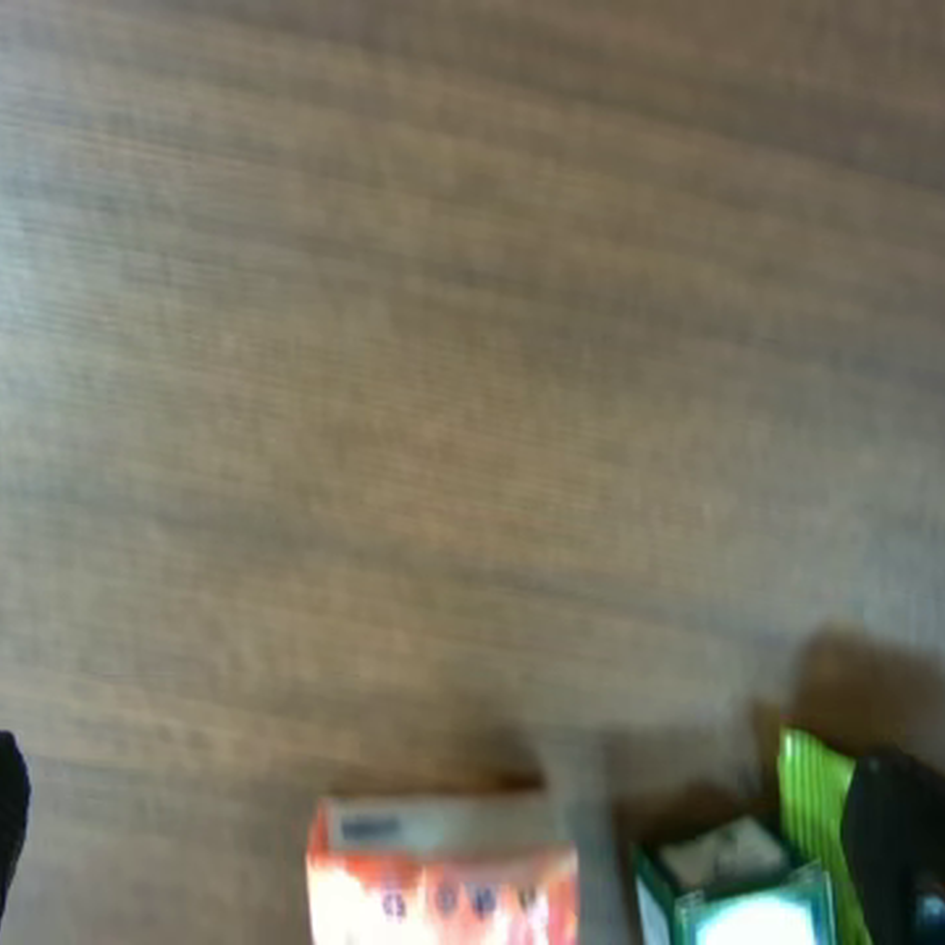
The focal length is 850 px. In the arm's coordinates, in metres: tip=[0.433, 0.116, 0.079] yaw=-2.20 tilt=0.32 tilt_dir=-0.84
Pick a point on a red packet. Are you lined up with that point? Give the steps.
Red packet: at (439, 870)
Spot straight below the gripper: (409, 588)
Offset right in the picture ≈ 0.005 m
Offset up in the picture ≈ -0.047 m
Picture right, in the arm's axes = (cos(yaw), sin(yaw)) = (cos(-2.20), sin(-2.20)) = (-0.589, -0.808)
Picture up, in the arm's axes = (-sin(yaw), cos(yaw)) = (0.808, -0.589)
Move = offset right × picture right + offset up × picture up = 0.005 × (-0.589, -0.808) + (-0.047) × (0.808, -0.589) = (-0.041, 0.024) m
Target = tip + move = (0.433, 0.116) + (-0.041, 0.024) = (0.392, 0.140) m
Distance to move = √((-0.041)² + 0.024²) = 0.048 m
Lined up (within 0.02 m)? 0.048 ≥ 0.02, so no
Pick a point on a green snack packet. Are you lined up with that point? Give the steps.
Green snack packet: at (815, 770)
Spot straight below the gripper: (409, 588)
Offset right in the picture ≈ 0.083 m
Offset up in the picture ≈ -0.035 m
Picture right, in the arm's axes = (cos(yaw), sin(yaw)) = (cos(-2.20), sin(-2.20)) = (-0.589, -0.808)
Picture up, in the arm's axes = (-sin(yaw), cos(yaw)) = (0.808, -0.589)
Move = offset right × picture right + offset up × picture up = 0.083 × (-0.589, -0.808) + (-0.035) × (0.808, -0.589) = (-0.077, -0.046) m
Target = tip + move = (0.433, 0.116) + (-0.077, -0.046) = (0.356, 0.070) m
Distance to move = √((-0.077)² + (-0.046)²) = 0.090 m
Lined up (within 0.02 m)? 0.090 ≥ 0.02, so no
